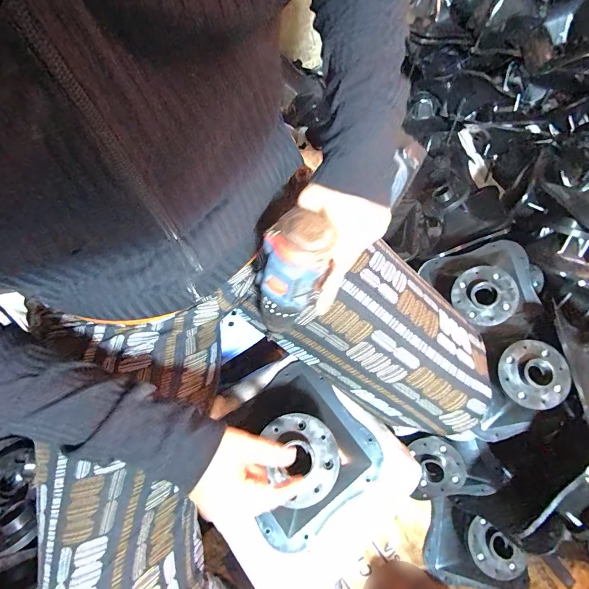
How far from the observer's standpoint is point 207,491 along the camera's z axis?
1.071 ft

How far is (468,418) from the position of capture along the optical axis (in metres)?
0.396

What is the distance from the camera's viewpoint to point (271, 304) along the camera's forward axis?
0.345 metres

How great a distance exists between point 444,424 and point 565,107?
959 mm

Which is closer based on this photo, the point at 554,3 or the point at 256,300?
the point at 256,300

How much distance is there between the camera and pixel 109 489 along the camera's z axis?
0.349m

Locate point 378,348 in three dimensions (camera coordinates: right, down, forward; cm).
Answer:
(9.6, 6.1, 39.6)

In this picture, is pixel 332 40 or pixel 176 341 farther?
pixel 176 341

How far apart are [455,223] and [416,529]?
60.6cm

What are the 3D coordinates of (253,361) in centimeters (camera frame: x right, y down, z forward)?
(-8.5, 13.8, 71.3)

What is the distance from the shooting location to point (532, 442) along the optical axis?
57.9 centimetres

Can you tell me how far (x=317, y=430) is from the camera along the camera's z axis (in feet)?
1.326

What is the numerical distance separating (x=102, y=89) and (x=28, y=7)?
0.115ft

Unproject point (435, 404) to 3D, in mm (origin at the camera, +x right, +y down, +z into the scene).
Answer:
(160, 125, 392)

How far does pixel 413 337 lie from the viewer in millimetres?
392

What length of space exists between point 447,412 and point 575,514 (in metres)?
0.295

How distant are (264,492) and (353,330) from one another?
196 millimetres

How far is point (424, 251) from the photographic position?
0.768 metres

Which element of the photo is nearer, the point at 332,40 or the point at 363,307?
the point at 332,40

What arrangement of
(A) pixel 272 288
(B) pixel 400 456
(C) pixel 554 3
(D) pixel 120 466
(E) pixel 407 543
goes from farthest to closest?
(C) pixel 554 3 → (E) pixel 407 543 → (B) pixel 400 456 → (D) pixel 120 466 → (A) pixel 272 288

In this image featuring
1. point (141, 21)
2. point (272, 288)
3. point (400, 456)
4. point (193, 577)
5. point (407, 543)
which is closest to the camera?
point (141, 21)

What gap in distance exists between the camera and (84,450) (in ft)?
0.964

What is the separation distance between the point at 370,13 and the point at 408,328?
301mm
